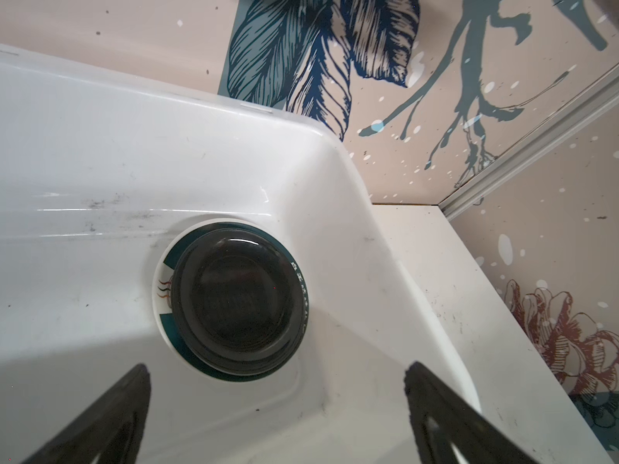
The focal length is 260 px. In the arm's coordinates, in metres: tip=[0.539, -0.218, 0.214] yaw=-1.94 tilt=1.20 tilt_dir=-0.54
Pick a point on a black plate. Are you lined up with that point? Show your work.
Black plate: pixel (236, 297)
Where the gripper would land, going straight down: (186, 427)
Gap right in the image ≈ 0.030 m
Gap up in the image ≈ 0.111 m
Image right, in the arm's axes = (cos(yaw), sin(yaw)) = (cos(-1.94), sin(-1.94)) = (-0.361, -0.933)
Image up, in the arm's axes = (-sin(yaw), cos(yaw)) = (0.933, -0.361)
Move = gap right · image right + gap up · image up = 0.030 · (-0.361, -0.933) + 0.111 · (0.933, -0.361) = (0.093, -0.068) m
Goal = tip + move = (0.539, -0.218) + (0.093, -0.068) = (0.632, -0.286) m
Length of the move = √(0.093² + (-0.068)²) = 0.115 m
Lined up (within 0.02 m)? 0.115 ≥ 0.02, so no
